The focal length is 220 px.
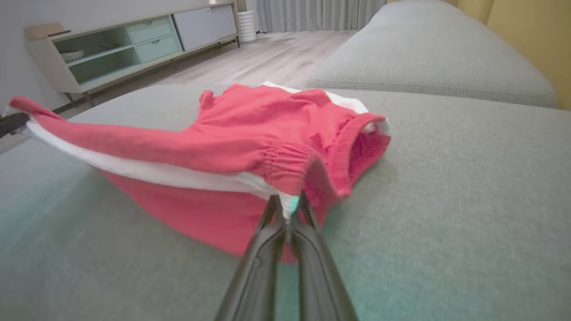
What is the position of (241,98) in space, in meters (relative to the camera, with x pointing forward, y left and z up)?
(0.323, 0.065, 0.118)

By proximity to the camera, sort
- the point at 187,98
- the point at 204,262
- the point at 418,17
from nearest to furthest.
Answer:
the point at 204,262 < the point at 187,98 < the point at 418,17

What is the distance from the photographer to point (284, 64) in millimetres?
1976

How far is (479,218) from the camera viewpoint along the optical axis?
0.152 metres

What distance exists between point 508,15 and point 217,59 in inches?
95.28

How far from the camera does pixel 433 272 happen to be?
132mm

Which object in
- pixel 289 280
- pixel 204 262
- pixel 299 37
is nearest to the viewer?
pixel 289 280

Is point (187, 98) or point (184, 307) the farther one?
point (187, 98)

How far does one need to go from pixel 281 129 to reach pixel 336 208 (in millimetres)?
117

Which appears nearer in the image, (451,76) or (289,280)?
(289,280)

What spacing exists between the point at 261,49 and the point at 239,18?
0.642 meters

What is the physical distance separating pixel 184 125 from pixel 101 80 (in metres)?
1.897

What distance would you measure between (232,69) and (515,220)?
7.453 ft

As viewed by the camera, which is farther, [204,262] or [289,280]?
[204,262]

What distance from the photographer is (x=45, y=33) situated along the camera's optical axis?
53.30 inches

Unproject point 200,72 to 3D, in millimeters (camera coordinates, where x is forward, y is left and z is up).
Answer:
(2090, 814, 1019)

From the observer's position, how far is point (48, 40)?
127.1 cm

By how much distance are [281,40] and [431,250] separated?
3.342 meters

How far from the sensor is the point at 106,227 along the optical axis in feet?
0.654

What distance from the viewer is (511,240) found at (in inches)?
5.45

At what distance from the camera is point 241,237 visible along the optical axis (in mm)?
153

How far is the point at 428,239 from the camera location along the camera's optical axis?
147 mm

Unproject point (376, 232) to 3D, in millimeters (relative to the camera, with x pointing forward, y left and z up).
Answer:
(155, -64, -38)
